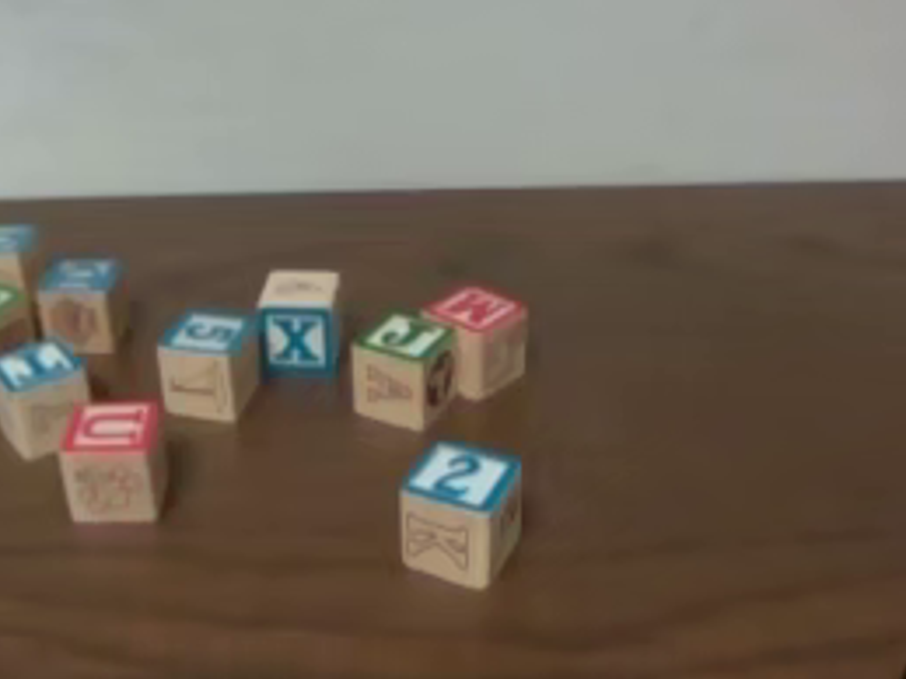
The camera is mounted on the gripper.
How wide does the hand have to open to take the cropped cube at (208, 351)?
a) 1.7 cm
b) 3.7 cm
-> b) 3.7 cm
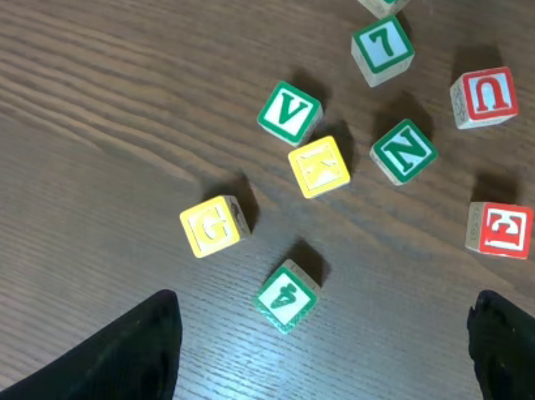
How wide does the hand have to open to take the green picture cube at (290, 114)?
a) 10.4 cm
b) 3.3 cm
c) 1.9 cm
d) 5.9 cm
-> b) 3.3 cm
